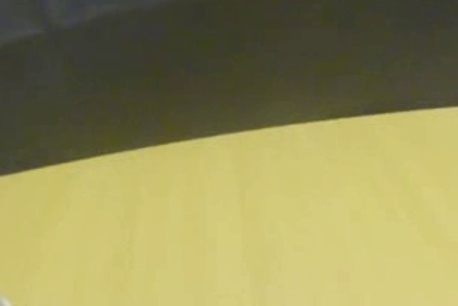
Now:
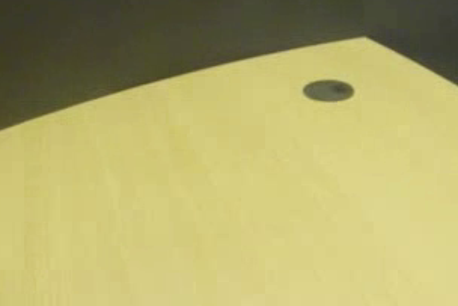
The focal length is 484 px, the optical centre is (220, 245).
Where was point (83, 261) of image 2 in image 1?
[320, 299]
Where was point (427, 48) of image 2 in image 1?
out of view
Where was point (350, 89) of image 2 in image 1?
out of view
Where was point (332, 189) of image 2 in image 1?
out of view
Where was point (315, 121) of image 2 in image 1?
out of view
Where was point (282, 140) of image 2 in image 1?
out of view
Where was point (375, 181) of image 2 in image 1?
out of view
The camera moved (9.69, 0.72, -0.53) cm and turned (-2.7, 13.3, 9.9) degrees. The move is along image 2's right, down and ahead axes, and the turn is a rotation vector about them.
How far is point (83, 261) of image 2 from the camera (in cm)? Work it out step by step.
In image 1: (320, 299)
Lens distortion: too large to triangulate
Estimated depth ≈ 34.2 cm
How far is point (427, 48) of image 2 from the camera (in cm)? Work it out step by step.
In image 1: out of view, so can't triangulate
Estimated depth ≈ 61.3 cm
